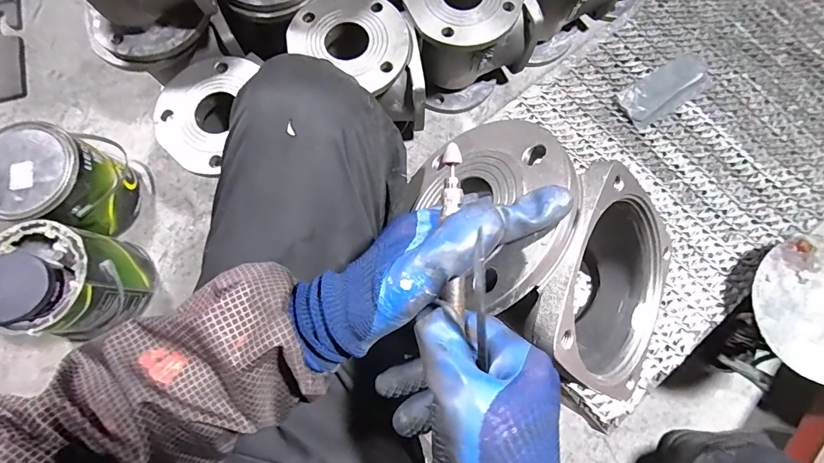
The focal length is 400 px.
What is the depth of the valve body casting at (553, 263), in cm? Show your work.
Edges: (411, 179), (639, 379)
Actual size ≈ 24.4 cm
Size in pixels = √((639 - 411)² + (379 - 179)²) = 303 px
Depth = focal length × actual size / size in pixels = 400 × 24.4 / 303 = 32.2 cm
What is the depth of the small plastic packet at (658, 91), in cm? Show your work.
Edges: (626, 114), (706, 64)
Actual size ≈ 13.2 cm
Size in pixels = √((706 - 626)² + (114 - 64)²) = 94 px
Depth = focal length × actual size / size in pixels = 400 × 13.2 / 94 = 56.2 cm
